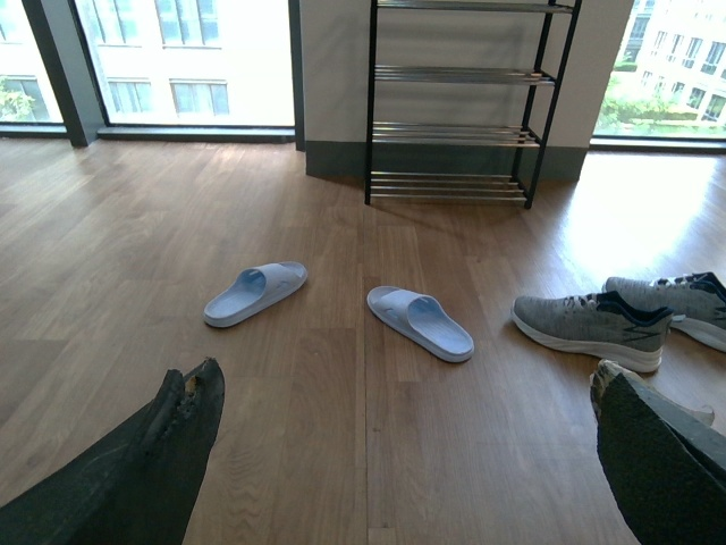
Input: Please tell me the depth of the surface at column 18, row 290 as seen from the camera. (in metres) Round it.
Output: 0.97 meters
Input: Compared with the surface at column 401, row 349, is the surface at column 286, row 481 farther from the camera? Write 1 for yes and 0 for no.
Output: 0
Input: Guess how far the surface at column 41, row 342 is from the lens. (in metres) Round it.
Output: 0.82 meters
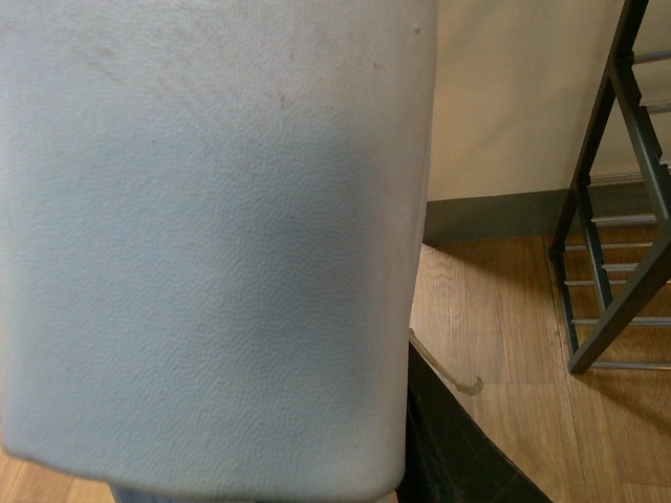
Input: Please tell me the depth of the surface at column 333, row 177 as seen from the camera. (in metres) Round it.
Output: 0.06 meters
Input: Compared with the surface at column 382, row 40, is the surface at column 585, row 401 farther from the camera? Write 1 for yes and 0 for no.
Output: 1
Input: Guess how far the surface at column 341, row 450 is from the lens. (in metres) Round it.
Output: 0.06 meters
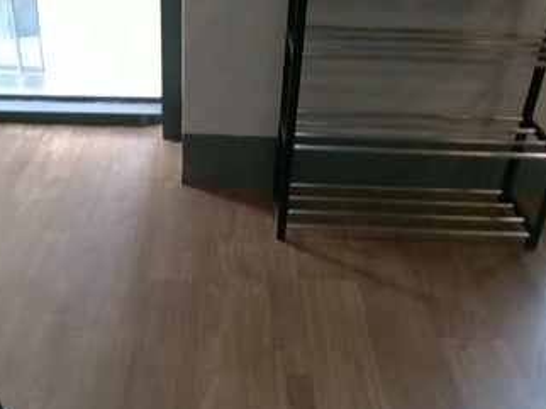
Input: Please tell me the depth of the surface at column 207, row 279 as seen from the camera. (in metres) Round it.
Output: 1.06 meters
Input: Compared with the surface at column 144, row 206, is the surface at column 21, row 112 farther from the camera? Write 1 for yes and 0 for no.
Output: 1
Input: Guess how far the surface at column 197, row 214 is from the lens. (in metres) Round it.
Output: 1.25 meters
